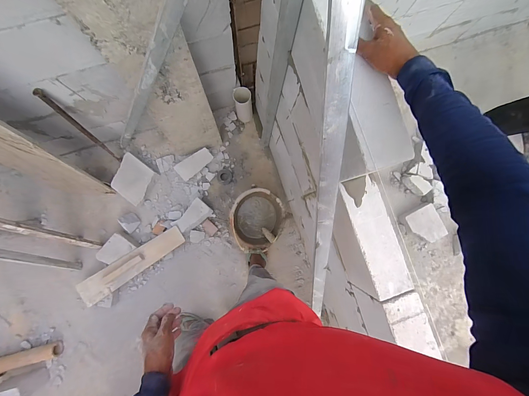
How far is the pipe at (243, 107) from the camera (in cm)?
132.6
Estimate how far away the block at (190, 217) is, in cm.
135.4
